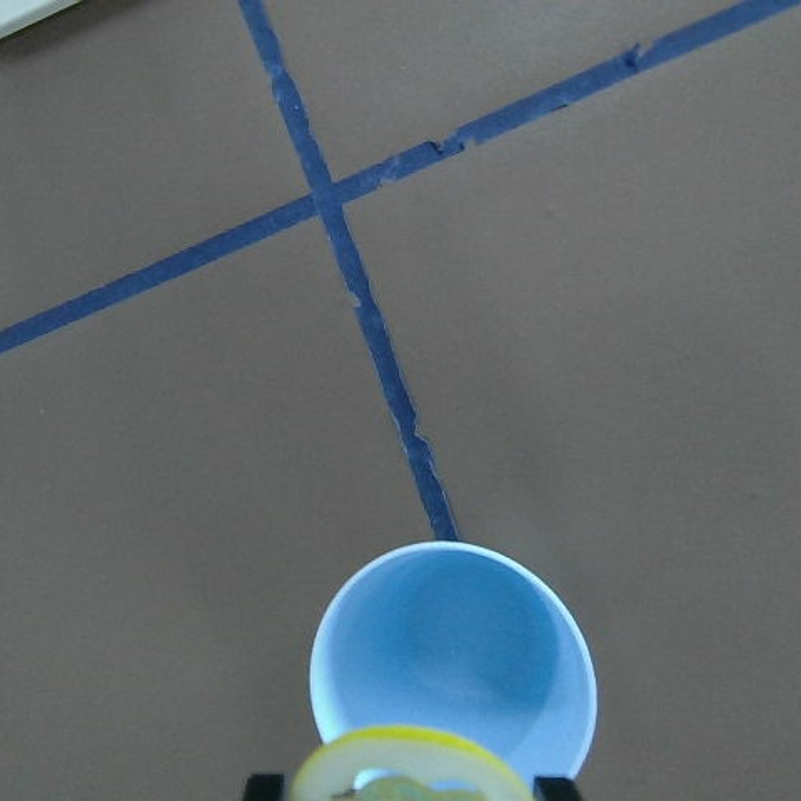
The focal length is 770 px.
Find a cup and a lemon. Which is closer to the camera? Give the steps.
Cup: at (454, 656), depth ≈ 28.4 cm
Lemon: at (408, 760), depth ≈ 14.7 cm
Comparison: 14.7 < 28.4
Closer: lemon
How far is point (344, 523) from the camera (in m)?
0.303
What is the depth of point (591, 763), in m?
0.276
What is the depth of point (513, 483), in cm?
29.0
